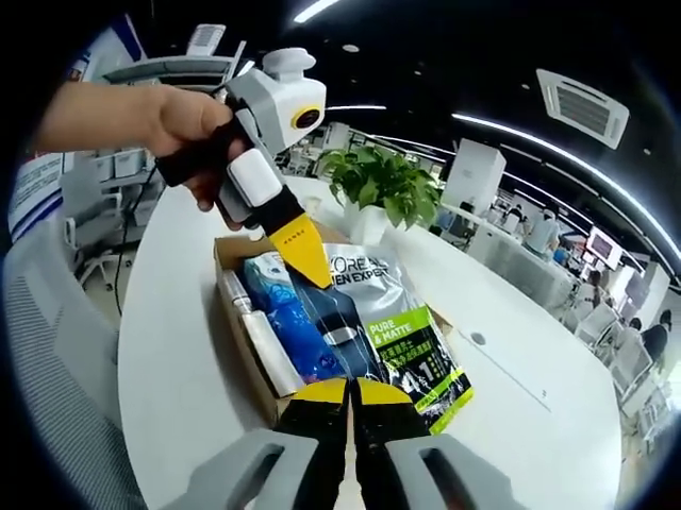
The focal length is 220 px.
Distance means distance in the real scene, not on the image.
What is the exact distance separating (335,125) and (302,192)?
580.5 cm

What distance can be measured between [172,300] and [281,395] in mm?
269

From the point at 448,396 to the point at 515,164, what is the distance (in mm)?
6398

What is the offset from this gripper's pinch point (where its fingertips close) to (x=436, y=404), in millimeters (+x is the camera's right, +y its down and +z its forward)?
(54, 46, 15)

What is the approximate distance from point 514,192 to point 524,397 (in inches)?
265.86

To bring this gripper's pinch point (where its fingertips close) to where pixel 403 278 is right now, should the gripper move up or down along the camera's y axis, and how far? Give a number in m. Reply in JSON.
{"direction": "up", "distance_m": 0.050}

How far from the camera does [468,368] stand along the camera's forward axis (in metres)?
0.331

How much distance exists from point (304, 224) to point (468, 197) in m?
5.414

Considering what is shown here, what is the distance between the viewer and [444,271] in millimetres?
687

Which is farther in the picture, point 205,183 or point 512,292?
point 512,292

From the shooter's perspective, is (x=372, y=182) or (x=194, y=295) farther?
(x=372, y=182)

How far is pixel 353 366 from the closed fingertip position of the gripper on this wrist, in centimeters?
1.0

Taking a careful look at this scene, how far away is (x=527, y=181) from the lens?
4.213m

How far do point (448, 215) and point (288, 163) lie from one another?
4235 mm

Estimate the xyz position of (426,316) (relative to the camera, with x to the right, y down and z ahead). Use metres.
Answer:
(0.060, 0.035, 0.172)

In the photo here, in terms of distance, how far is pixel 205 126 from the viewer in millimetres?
103

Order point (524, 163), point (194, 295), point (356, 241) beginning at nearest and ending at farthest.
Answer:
point (194, 295), point (356, 241), point (524, 163)

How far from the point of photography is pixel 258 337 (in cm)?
21.2

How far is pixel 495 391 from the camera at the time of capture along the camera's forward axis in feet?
0.946

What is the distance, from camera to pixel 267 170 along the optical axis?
0.366 ft

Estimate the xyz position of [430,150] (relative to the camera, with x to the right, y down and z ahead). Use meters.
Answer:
(2.173, -3.374, 5.230)

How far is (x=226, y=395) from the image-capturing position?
0.196 meters

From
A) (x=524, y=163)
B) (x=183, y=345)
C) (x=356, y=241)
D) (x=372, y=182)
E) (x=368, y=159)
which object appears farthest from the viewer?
(x=524, y=163)

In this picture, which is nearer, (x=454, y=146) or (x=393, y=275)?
(x=393, y=275)

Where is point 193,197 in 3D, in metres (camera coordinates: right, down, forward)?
(-0.654, -0.315, 0.721)

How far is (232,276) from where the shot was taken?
1.095 ft

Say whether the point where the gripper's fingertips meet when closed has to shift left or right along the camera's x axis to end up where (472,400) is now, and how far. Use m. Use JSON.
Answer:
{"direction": "right", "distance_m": 0.178}
